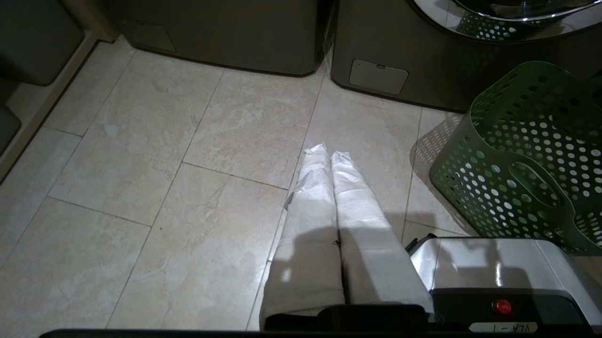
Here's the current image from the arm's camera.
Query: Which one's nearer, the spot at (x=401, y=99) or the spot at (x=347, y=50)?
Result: the spot at (x=347, y=50)
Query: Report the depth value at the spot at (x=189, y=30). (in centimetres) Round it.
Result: 92 centimeters
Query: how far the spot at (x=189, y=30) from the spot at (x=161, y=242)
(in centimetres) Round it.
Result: 63 centimeters
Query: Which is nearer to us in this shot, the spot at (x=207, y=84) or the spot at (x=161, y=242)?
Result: the spot at (x=161, y=242)
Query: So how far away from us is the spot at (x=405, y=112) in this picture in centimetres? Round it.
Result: 99 centimeters
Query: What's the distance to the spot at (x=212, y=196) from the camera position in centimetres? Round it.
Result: 89 centimeters
